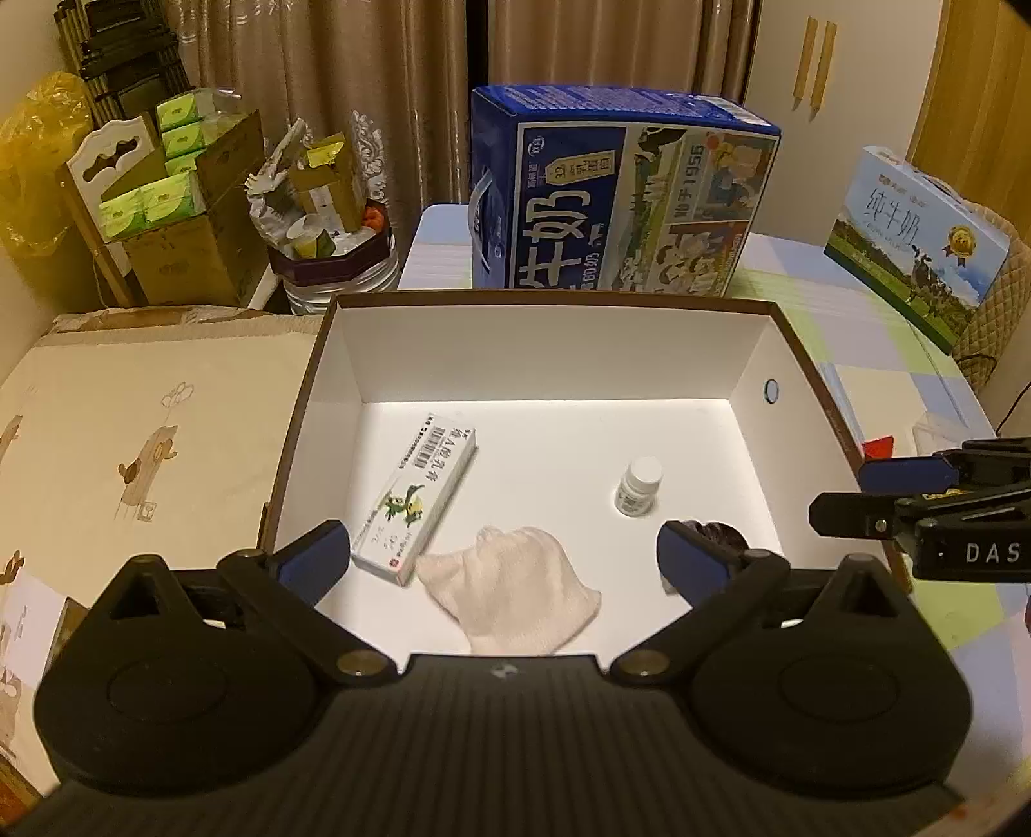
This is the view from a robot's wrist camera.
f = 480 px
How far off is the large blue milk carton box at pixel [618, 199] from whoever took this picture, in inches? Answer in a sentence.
In this image, the depth of the large blue milk carton box at pixel [618, 199] is roughly 14.2 in.

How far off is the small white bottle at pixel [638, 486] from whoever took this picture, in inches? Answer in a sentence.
In this image, the depth of the small white bottle at pixel [638, 486] is roughly 12.4 in.

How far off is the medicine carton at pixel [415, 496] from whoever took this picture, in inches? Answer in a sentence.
In this image, the depth of the medicine carton at pixel [415, 496] is roughly 12.5 in.

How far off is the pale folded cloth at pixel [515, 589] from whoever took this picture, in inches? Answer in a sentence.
In this image, the depth of the pale folded cloth at pixel [515, 589] is roughly 10.2 in.

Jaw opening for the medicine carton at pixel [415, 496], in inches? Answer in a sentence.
The span of the medicine carton at pixel [415, 496] from edge to edge is 1.7 in.

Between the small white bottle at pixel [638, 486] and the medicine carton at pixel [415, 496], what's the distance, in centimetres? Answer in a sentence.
The distance of the small white bottle at pixel [638, 486] from the medicine carton at pixel [415, 496] is about 15.1 cm.

